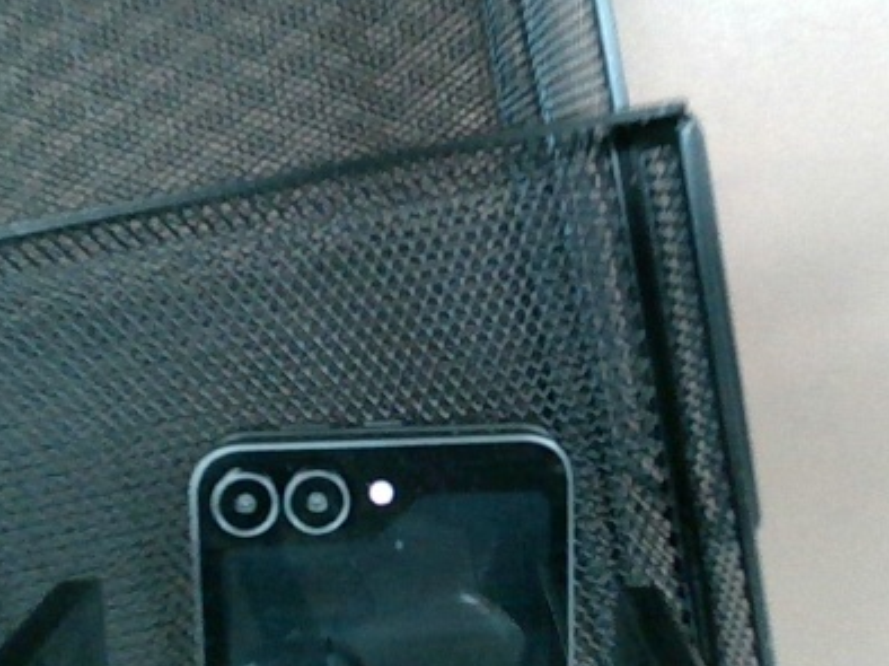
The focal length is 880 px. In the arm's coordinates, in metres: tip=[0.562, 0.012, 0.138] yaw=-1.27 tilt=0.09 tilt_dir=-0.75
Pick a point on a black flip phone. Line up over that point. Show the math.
Black flip phone: at (382, 637)
Where the gripper would land: (367, 601)
Gap right in the picture ~ 0.003 m
Gap up in the picture ~ -0.007 m
Picture right, in the arm's axes = (cos(yaw), sin(yaw)) = (cos(-1.27), sin(-1.27)) = (0.296, -0.955)
Picture up, in the arm's axes = (-sin(yaw), cos(yaw)) = (0.955, 0.296)
Move = gap right * picture right + gap up * picture up = 0.003 * (0.296, -0.955) + (-0.007) * (0.955, 0.296) = (-0.006, -0.005) m
New position = tip + move = (0.562, 0.012) + (-0.006, -0.005) = (0.556, 0.007) m
Length of the move = sqrt((-0.006)**2 + (-0.005)**2) = 0.008 m
Lined up to begin with (within 0.02 m)? 0.008 < 0.02, so yes
